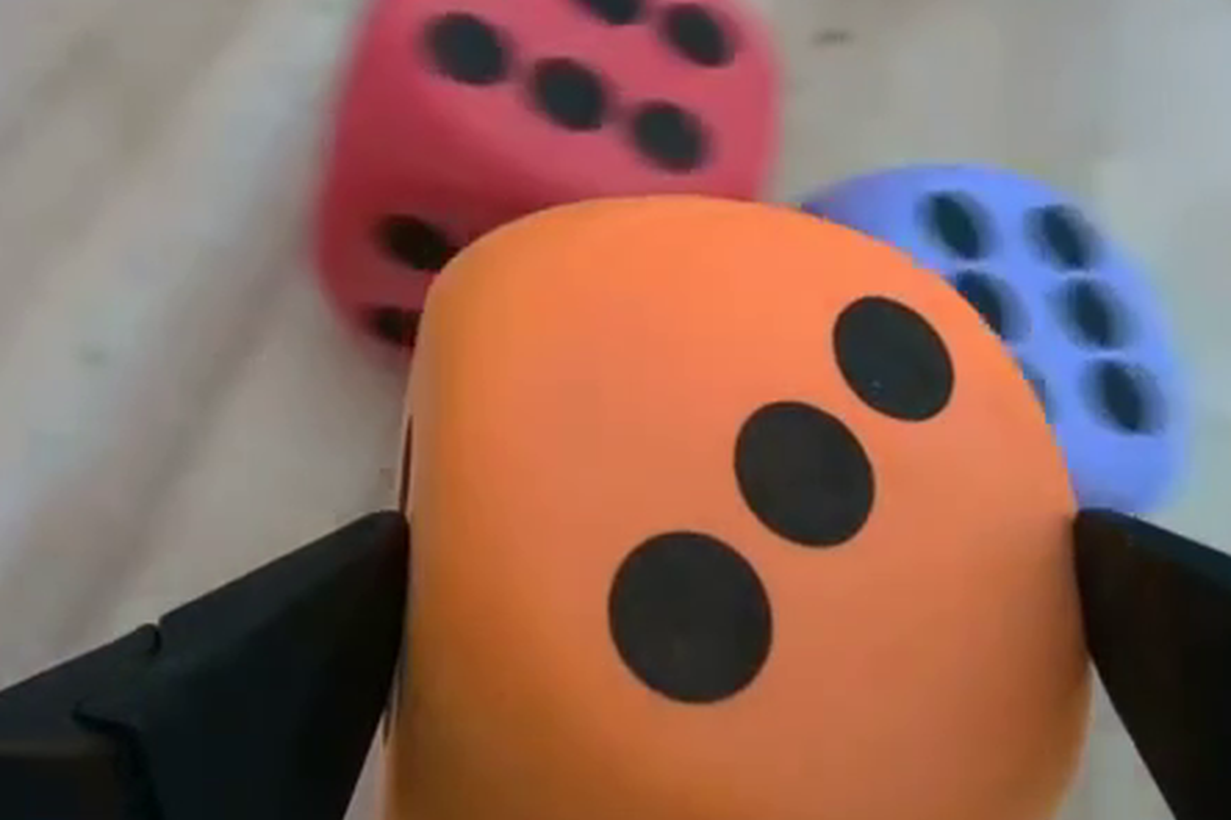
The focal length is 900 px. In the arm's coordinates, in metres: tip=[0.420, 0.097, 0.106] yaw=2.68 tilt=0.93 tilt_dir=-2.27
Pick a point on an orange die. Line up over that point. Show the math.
Orange die: at (747, 682)
Going straight down, the gripper lands at: (739, 550)
Offset right in the image ≈ -0.006 m
Offset up in the image ≈ -0.019 m
Image right, in the arm's axes = (cos(yaw), sin(yaw)) = (cos(2.68), sin(2.68)) = (-0.895, 0.445)
Image up, in the arm's axes = (-sin(yaw), cos(yaw)) = (-0.445, -0.895)
Move = offset right × image right + offset up × image up = -0.006 × (-0.895, 0.445) + (-0.019) × (-0.445, -0.895) = (0.014, 0.014) m
Goal = tip + move = (0.420, 0.097) + (0.014, 0.014) = (0.434, 0.111) m
Length of the move = √(0.014² + 0.014²) = 0.01980 m
Lined up to begin with (within 0.02 m)? 0.01980 < 0.02, so yes
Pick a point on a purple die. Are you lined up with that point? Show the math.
Purple die: at (982, 223)
Going straight down, the gripper lands at: (739, 550)
Offset right in the image ≈ 0.066 m
Offset up in the image ≈ 0.087 m
Image right, in the arm's axes = (cos(yaw), sin(yaw)) = (cos(2.68), sin(2.68)) = (-0.895, 0.445)
Image up, in the arm's axes = (-sin(yaw), cos(yaw)) = (-0.445, -0.895)
Move = offset right × image right + offset up × image up = 0.066 × (-0.895, 0.445) + 0.087 × (-0.445, -0.895) = (-0.098, -0.048) m
Goal = tip + move = (0.420, 0.097) + (-0.098, -0.048) = (0.322, 0.049) m
Length of the move = √((-0.098)² + (-0.048)²) = 0.109 m
Lined up (within 0.02 m)? 0.109 ≥ 0.02, so no
